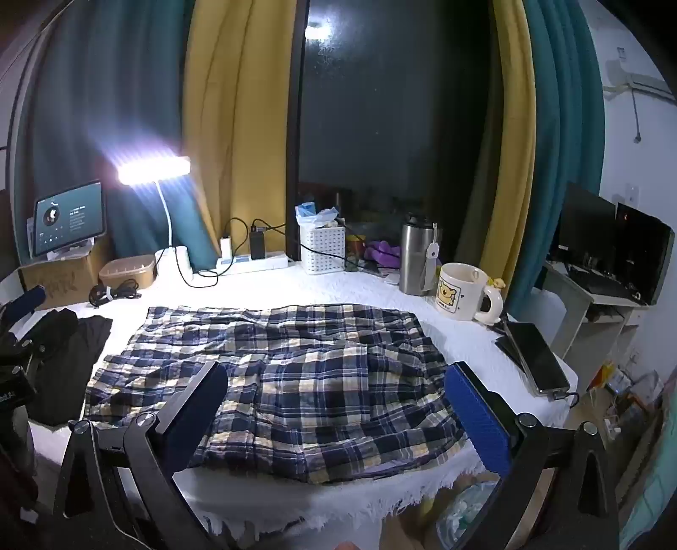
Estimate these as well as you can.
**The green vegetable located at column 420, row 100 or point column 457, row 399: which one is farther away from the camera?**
not in the image

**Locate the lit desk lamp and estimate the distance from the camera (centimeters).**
column 155, row 169, 39 cm

